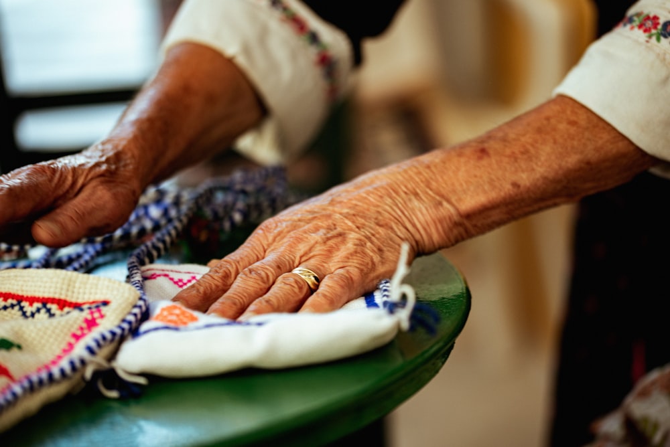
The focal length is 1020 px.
The image puts the folded white textile near (x=251, y=336) at a depth of 66 cm.
Seen from the camera, the spot at (x=120, y=208) lies at a depth of 87 cm.
From the lens, the spot at (x=614, y=85) is about 87 cm away.
